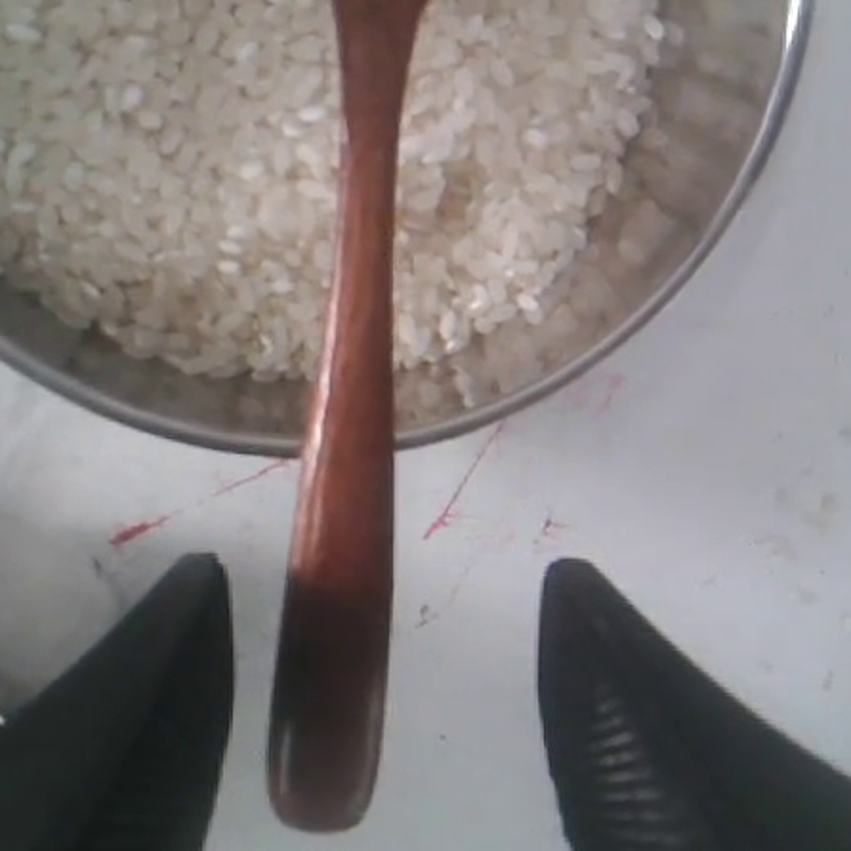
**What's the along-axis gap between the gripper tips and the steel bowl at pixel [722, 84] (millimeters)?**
49 millimeters.

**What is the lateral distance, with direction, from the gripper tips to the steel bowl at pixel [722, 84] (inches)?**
Right 2.0 inches.

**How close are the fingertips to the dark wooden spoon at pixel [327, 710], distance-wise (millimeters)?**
9 millimeters.

